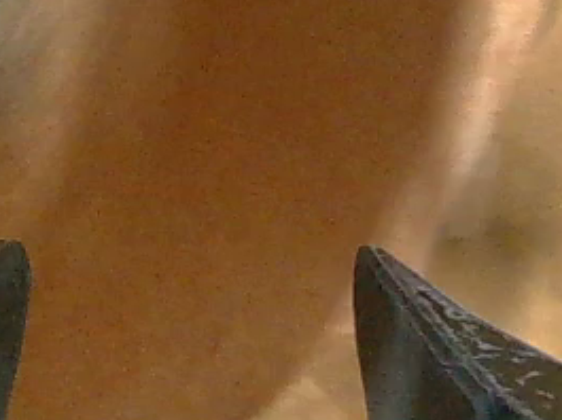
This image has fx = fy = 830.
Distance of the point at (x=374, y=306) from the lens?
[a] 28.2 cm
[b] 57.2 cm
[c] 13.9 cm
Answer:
[c]
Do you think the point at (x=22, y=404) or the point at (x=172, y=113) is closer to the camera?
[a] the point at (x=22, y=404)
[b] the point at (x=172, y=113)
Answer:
[a]
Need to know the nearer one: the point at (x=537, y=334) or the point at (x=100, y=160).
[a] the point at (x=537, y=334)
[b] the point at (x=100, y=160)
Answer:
[a]
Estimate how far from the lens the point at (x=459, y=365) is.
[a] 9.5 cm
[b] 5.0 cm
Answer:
[a]
